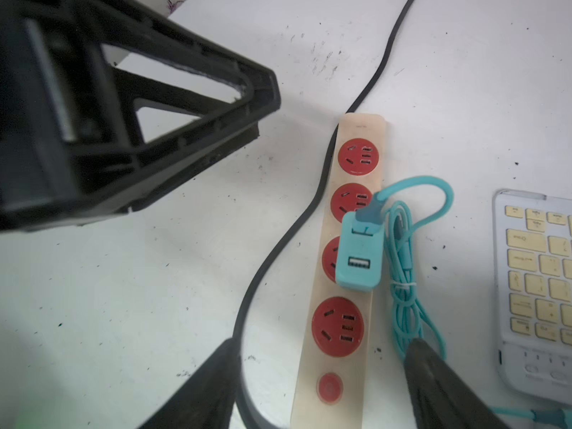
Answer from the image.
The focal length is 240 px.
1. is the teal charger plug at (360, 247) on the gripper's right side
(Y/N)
Y.
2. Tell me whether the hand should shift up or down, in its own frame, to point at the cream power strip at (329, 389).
down
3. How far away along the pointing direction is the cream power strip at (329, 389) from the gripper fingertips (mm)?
31
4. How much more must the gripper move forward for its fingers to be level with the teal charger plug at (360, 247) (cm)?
5.7
